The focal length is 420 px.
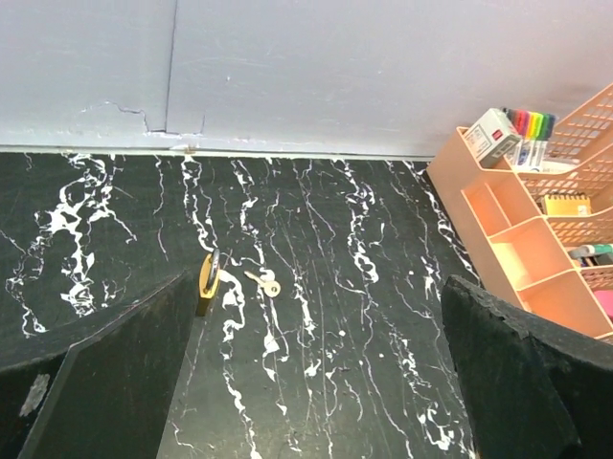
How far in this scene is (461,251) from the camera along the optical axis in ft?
1.89

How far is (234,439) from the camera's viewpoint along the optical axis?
13.86 inches

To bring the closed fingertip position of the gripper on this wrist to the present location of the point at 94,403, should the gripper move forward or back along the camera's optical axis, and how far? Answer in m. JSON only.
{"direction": "back", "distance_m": 0.063}

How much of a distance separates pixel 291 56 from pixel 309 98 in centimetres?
6.7

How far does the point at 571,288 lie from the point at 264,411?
39.4cm

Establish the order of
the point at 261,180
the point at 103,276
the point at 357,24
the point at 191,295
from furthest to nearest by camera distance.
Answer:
the point at 261,180
the point at 357,24
the point at 103,276
the point at 191,295

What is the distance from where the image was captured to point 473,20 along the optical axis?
504mm

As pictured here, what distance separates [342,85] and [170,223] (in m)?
0.28

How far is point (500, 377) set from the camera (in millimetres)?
98

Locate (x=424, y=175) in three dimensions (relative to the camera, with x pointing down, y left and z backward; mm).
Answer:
(-85, -187, -649)

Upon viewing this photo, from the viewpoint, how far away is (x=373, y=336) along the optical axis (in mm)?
453

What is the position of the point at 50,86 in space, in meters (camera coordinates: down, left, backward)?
(-0.147, 0.263, -0.433)

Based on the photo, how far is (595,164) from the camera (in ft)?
2.02

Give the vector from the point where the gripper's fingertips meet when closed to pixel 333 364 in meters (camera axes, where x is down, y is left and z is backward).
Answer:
(0.119, -0.025, -0.270)

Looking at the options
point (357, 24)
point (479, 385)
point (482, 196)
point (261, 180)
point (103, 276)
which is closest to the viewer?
point (479, 385)

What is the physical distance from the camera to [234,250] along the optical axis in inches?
18.16

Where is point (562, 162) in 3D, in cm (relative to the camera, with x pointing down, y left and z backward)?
(-11.6, -43.9, -68.9)

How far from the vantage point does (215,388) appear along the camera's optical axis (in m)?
0.37

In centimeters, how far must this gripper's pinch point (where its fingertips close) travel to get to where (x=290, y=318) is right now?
29.5

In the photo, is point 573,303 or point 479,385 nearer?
point 479,385

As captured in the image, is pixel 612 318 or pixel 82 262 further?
pixel 612 318

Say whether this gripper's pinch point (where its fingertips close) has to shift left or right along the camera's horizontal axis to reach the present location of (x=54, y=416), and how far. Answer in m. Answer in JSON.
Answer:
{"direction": "left", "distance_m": 0.048}

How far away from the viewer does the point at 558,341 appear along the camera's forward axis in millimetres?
82

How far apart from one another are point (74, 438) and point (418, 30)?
1.742 feet

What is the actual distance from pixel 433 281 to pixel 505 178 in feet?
0.63

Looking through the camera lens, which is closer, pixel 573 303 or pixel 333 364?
pixel 333 364

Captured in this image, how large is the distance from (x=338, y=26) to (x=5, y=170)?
384 mm
